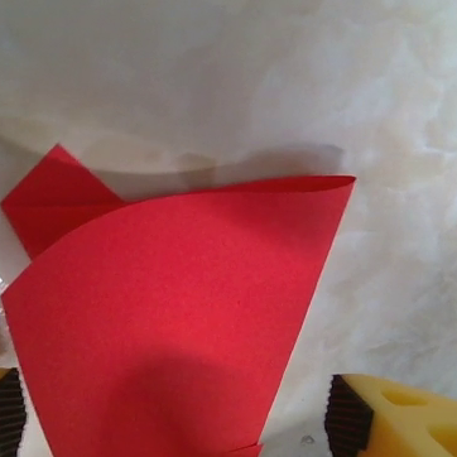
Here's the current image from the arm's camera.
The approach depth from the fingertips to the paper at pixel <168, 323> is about 1.9 centimeters.
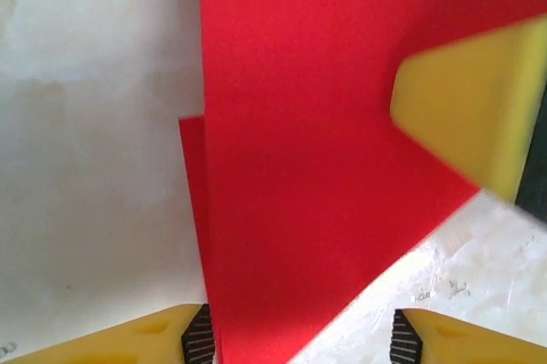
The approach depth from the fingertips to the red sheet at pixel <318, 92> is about 5.2 centimeters.
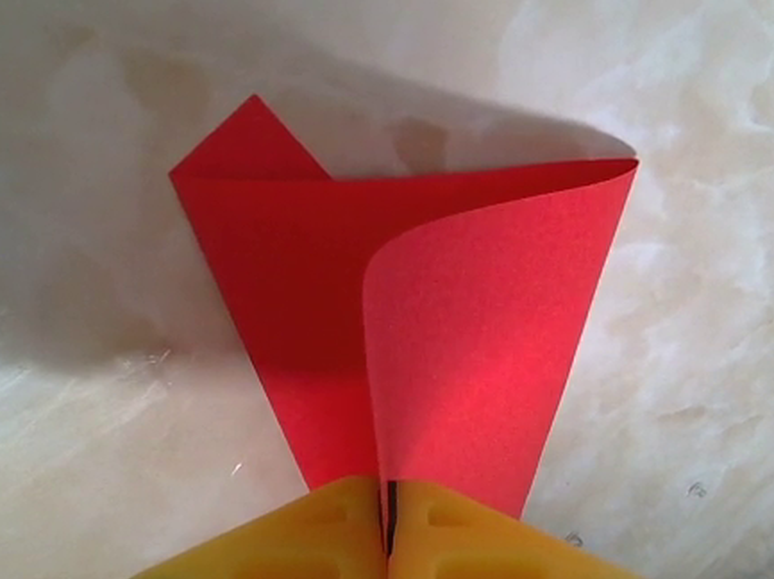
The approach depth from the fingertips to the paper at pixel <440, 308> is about 3.0 centimeters.
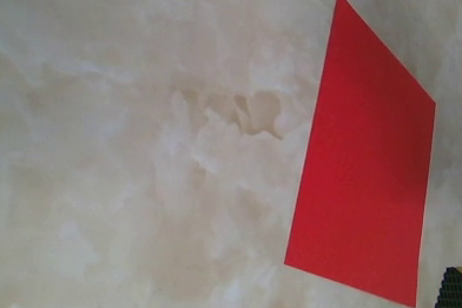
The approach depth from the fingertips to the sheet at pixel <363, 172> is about 22.0 centimeters.
